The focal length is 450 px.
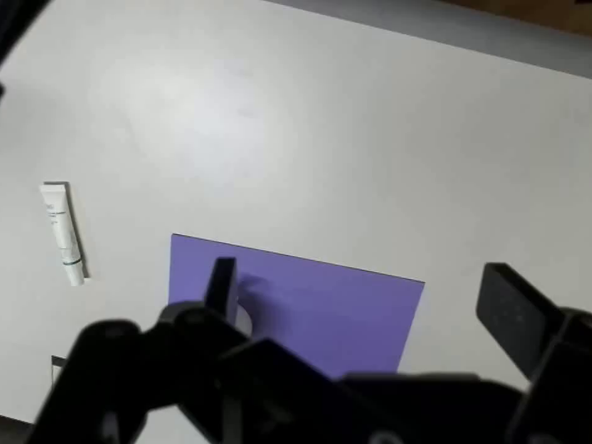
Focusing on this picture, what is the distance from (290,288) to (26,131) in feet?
1.230

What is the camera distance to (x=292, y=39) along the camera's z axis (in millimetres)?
456

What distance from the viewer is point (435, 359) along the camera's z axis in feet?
2.041

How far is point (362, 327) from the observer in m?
0.607

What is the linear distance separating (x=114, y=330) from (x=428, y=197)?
460mm

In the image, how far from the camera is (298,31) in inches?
17.82

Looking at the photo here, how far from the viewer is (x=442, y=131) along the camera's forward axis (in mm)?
485

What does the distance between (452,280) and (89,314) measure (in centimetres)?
50.4

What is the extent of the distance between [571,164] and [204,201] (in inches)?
16.02

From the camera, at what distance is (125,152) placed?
1.727 feet

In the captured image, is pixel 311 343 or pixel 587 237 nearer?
pixel 587 237

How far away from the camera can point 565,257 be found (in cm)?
54.0

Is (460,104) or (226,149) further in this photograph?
(226,149)

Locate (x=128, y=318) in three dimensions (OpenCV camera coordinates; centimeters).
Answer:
(-24.1, 13.9, 64.1)

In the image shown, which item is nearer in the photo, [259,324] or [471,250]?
[471,250]

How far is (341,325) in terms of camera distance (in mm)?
608

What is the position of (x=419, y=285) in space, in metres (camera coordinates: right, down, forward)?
(0.153, 0.080, 0.572)

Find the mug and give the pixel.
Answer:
(244, 322)
